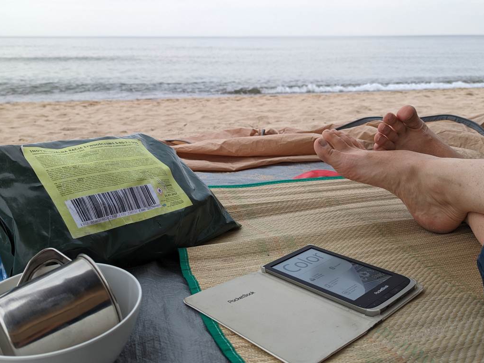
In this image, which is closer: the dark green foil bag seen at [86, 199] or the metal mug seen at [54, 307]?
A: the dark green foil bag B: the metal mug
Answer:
B
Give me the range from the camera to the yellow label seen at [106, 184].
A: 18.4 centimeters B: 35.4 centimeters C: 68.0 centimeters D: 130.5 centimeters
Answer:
C
